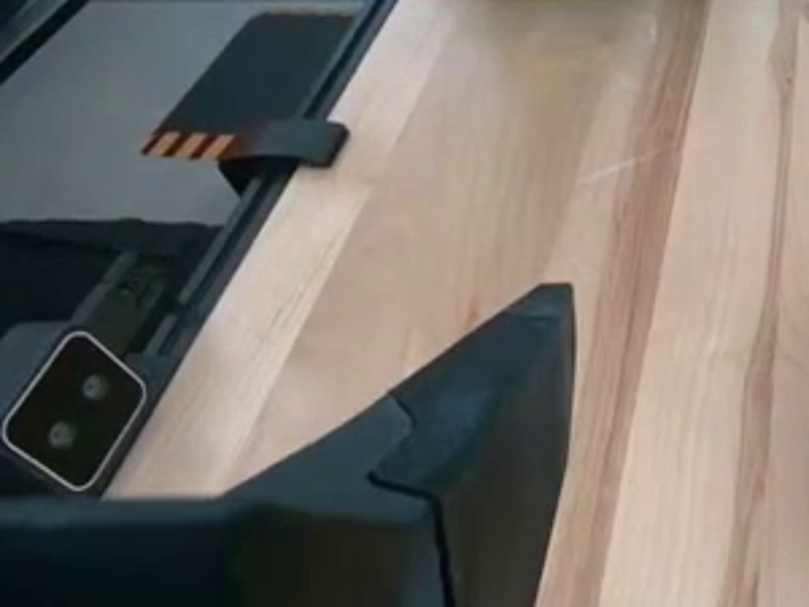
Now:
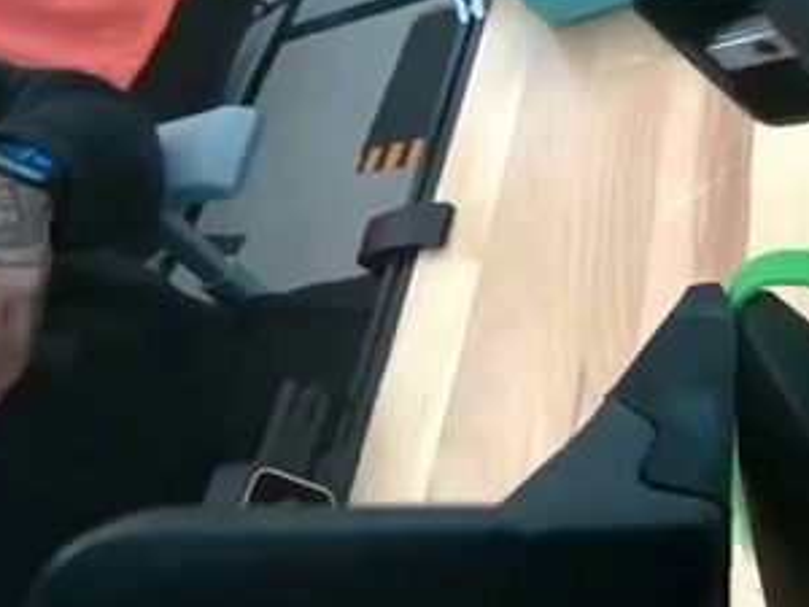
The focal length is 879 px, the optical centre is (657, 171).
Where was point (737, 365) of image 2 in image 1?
on the gripper
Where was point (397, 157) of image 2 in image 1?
[195, 148]
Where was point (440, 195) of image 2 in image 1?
[335, 116]
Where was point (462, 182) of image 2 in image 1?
[362, 110]
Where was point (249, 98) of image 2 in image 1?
[31, 46]
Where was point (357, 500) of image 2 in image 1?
[169, 404]
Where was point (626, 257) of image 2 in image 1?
[539, 210]
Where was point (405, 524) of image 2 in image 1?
on the gripper
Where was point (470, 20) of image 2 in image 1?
out of view
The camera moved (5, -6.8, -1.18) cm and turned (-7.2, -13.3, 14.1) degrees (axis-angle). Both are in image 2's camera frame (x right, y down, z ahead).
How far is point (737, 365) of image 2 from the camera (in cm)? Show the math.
In image 1: it moves with the camera, so can't triangulate
Depth by eye: about 8.5 cm
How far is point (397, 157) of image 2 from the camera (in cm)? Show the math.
In image 1: (195, 148)
Lens distortion: small
Corrected for the turn = (195, 148) rotated by (7.2, 13.3, -14.1) degrees = (423, 125)
Parallax in y = 125 - 157 = -32 px
Pixels from centre = 125 - 171 = -46 px
Depth = (focal length * move down - pixels from centre * move ahead) / parallax = (879 * (-6.8) - (-46) * (-1.18)) / (-32) = (-5977.2 - 54.28) / (-32) = -6031.48 / (-32) = 188.5 cm
